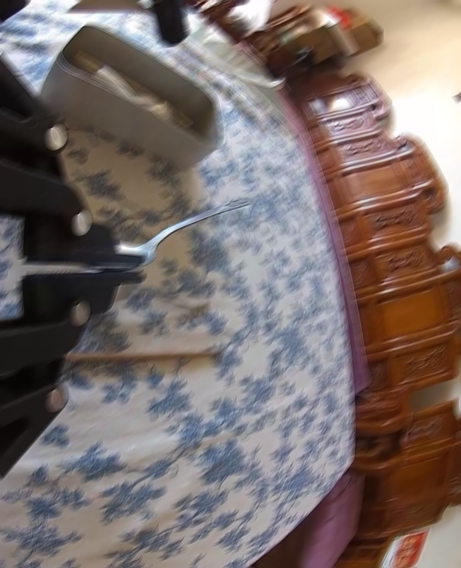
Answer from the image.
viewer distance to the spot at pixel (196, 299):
10.7 inches.
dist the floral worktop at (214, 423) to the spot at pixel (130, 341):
4.8 inches.
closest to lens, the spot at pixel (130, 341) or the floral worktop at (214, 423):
The spot at pixel (130, 341).
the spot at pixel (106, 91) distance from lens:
6.8 inches.
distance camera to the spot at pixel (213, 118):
12.1 inches.
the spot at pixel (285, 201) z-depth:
20.8 inches.
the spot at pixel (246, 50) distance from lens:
48.8 inches.
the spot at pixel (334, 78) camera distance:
59.3 inches.
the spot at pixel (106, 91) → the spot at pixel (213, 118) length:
6.6 inches.
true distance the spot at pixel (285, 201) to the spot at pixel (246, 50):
57.3 inches.
